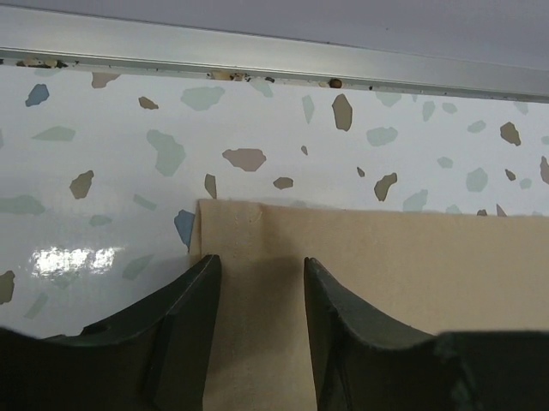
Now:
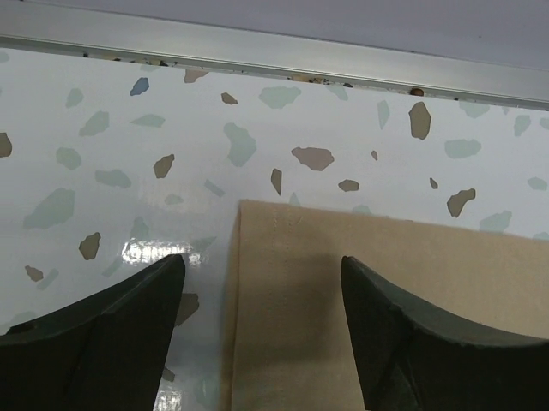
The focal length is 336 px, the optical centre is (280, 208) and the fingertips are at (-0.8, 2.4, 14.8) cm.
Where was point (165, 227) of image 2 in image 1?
[93, 252]
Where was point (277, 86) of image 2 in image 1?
[199, 86]
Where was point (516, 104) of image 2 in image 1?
[421, 90]
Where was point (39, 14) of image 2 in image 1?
out of view
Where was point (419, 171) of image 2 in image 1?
[346, 162]
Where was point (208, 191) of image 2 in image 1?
[137, 206]
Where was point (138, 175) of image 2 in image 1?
[52, 198]
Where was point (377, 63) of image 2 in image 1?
[295, 56]
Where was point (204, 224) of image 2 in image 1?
[138, 243]
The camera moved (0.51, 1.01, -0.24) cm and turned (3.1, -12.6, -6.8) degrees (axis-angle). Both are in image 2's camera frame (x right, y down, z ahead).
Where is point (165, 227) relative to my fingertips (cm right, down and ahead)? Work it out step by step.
In image 1: (93, 252)
Lens distortion: small
With the camera's turn undone = (93, 252) rotated by (-3.1, 12.6, 6.8) degrees = (175, 249)
Disparity in y = 249 − 227 = 22 px
Pixels from centre = 249 − 208 = 41 px
Depth = (focal length × move down − pixels from centre × move ahead) ÷ disparity = (336 × 1.01 − 41 × (-0.24)) ÷ 22 = (339.36 − (-9.84)) ÷ 22 = 349.2 ÷ 22 = 15.9 cm
Right of the camera = (x − centre x) × depth ÷ focal length = (165 − 280) × 15.9 ÷ 336 = -5.4 cm
Down from the camera = (y − centre y) × depth ÷ focal length = (227 − 208) × 15.9 ÷ 336 = 0.9 cm
Offset = (right, down, depth) − fingertips = (-5.4, 0.9, 15.9) − (-0.8, 2.4, 14.8) = (-4.6, -1.5, 1.1) cm
Between the fingers? no
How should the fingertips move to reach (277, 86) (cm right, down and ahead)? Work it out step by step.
In image 1: (199, 86)
Lens distortion: small
With the camera's turn undone = (199, 86) rotated by (-3.1, 12.6, 6.8) degrees = (288, 105)
Disparity in y = 105 − 86 = 19 px
Pixels from centre = 105 − 208 = -103 px
Depth = (focal length × move down − pixels from centre × move ahead) ÷ disparity = (336 × 1.01 − (-103) × (-0.24)) ÷ 19 = (339.36 − 24.72) ÷ 19 = 314.64 ÷ 19 = 16.6 cm
Right of the camera = (x − centre x) × depth ÷ focal length = (277 − 280) × 16.6 ÷ 336 = -0.1 cm
Down from the camera = (y − centre y) × depth ÷ focal length = (86 − 208) × 16.6 ÷ 336 = -6.0 cm
Offset = (right, down, depth) − fingertips = (-0.1, -6.0, 16.6) − (-0.8, 2.4, 14.8) = (0.7, -8.4, 1.8) cm
Between the fingers? no
